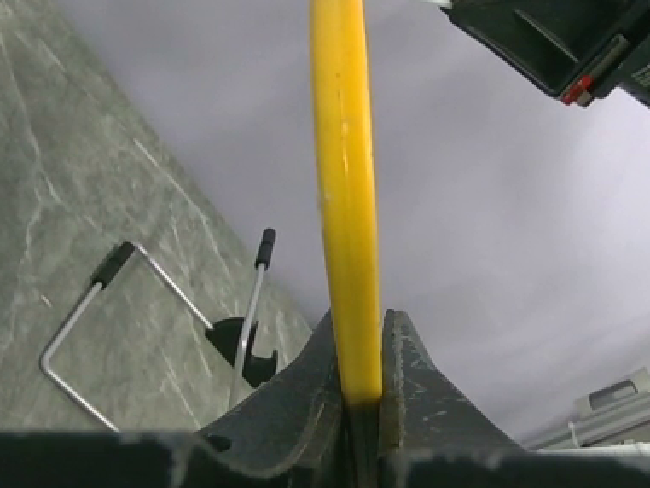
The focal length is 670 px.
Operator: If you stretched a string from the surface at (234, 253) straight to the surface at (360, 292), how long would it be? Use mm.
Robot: 613 millimeters
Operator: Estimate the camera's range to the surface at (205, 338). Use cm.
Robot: 57.8 centimeters
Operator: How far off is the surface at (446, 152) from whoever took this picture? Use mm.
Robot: 694 millimeters
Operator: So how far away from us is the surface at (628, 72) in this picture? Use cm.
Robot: 36.2 centimeters
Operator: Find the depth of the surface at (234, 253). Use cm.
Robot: 69.2 centimeters
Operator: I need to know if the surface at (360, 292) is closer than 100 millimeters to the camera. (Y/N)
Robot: Y
